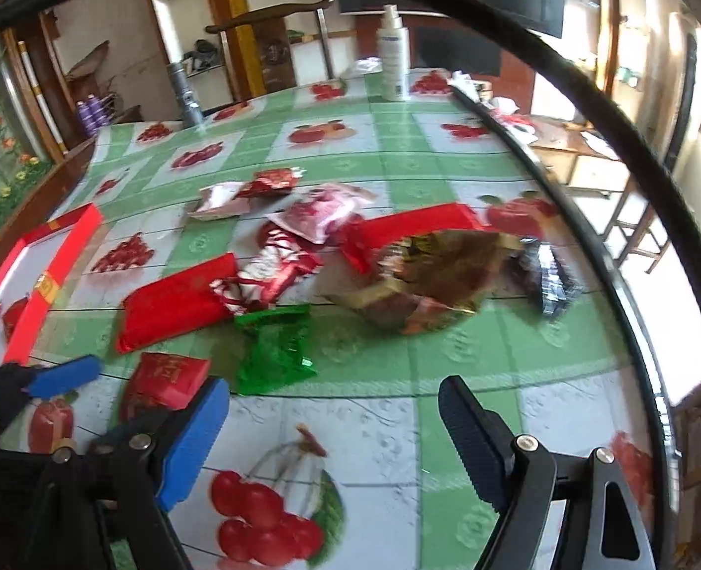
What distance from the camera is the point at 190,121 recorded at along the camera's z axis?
49.2 cm

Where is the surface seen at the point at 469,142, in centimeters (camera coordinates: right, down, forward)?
(14.5, -17.3, 32.3)

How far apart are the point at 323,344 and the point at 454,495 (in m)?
0.108

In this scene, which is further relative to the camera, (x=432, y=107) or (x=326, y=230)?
(x=432, y=107)

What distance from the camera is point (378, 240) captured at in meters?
0.197

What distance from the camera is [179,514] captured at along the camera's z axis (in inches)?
4.23

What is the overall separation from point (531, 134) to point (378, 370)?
164.7 centimetres

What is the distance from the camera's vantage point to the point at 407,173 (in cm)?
28.0

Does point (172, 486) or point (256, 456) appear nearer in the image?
point (172, 486)

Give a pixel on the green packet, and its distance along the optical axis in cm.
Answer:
(276,349), 15.0 cm

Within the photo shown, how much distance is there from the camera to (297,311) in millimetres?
171

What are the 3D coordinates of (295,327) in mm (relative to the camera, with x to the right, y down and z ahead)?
(-30, 23, 164)

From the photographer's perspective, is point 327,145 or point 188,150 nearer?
point 327,145

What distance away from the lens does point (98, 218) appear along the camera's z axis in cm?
29.9

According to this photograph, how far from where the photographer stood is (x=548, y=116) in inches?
57.91

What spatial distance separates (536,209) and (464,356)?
16.8cm

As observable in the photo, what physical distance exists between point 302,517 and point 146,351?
5.76 inches

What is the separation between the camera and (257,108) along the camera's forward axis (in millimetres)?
495
